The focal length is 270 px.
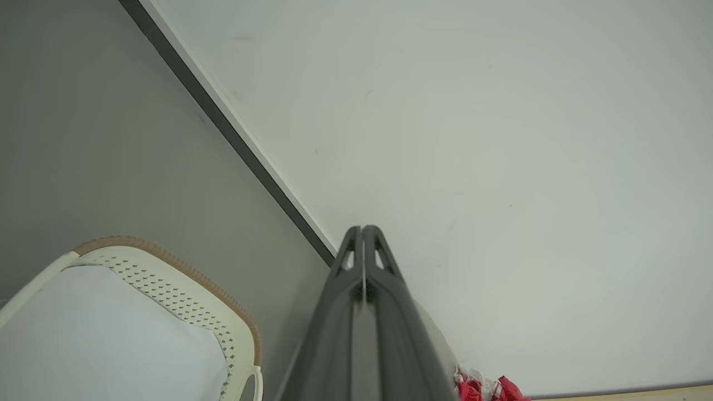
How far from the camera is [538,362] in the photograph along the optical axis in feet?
3.98

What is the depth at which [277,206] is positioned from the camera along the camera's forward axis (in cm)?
80.2

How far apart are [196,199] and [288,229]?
293 millimetres

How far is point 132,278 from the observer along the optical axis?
0.36 metres

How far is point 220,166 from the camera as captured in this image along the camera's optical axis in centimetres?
65.4

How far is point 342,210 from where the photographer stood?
2.616 ft

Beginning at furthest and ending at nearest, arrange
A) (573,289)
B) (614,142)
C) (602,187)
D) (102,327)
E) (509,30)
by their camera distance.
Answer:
1. (573,289)
2. (602,187)
3. (614,142)
4. (509,30)
5. (102,327)

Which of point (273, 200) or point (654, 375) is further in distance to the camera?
point (654, 375)

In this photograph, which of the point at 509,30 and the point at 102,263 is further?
the point at 509,30

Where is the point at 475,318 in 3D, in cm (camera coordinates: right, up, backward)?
(46.0, -41.4, -105.1)

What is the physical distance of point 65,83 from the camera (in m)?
0.41

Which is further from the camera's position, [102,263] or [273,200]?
[273,200]

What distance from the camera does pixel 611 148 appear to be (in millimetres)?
589

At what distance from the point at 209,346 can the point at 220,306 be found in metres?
0.09

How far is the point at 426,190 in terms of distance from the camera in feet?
2.36

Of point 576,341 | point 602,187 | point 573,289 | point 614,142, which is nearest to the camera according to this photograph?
point 614,142

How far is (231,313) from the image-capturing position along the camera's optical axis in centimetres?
42.2

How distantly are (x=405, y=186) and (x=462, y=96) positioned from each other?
248mm

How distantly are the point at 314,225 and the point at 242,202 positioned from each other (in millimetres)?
225

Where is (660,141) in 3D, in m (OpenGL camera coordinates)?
(0.664, 0.155, -0.563)

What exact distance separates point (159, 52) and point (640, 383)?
7.461 feet

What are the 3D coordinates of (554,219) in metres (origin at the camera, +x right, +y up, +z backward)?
(0.533, -0.019, -0.725)

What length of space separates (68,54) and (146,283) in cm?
40.9
